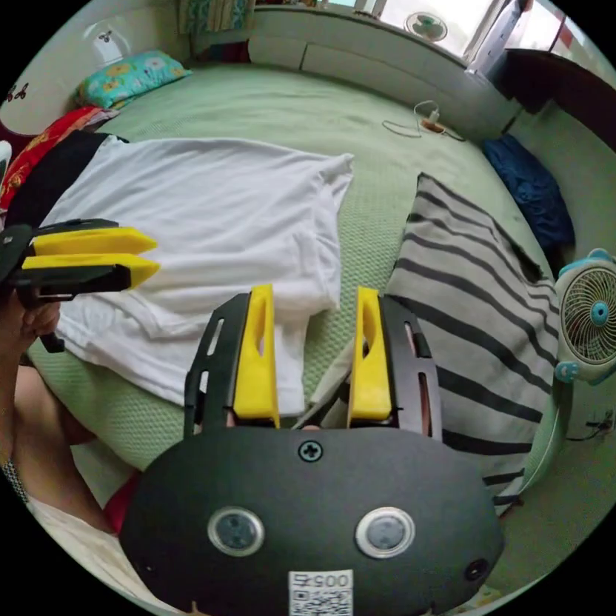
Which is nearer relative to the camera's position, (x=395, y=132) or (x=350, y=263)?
(x=350, y=263)

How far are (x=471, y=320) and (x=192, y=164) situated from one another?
45.1cm

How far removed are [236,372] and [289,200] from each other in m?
0.279

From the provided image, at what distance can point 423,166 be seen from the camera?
1.379ft

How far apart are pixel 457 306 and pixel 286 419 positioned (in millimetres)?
184

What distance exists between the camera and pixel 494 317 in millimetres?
126

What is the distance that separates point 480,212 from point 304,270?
9.33 inches

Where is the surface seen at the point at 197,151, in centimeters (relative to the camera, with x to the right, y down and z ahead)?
(-21.7, -29.4, 29.2)

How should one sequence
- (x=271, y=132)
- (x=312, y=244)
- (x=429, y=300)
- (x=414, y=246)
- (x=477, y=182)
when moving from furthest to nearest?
1. (x=477, y=182)
2. (x=271, y=132)
3. (x=312, y=244)
4. (x=414, y=246)
5. (x=429, y=300)

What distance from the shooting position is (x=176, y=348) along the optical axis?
0.197 metres

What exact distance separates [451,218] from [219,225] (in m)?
0.289

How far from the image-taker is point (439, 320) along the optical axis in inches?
5.13

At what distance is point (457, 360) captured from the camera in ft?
0.385

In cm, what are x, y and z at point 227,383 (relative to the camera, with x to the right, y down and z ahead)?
(-2.9, 2.8, 6.9)

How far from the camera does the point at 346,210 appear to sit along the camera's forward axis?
0.954 feet

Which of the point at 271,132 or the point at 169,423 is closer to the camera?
the point at 169,423

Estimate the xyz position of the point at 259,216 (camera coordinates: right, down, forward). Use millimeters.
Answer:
(-68, -126, 265)

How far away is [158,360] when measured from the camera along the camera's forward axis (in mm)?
188

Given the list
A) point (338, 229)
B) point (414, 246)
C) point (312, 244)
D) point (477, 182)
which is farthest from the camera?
point (477, 182)

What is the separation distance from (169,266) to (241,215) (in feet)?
0.390

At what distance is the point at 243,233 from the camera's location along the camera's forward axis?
25.4 cm

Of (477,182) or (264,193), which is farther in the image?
(477,182)

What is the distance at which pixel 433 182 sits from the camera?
19.5cm
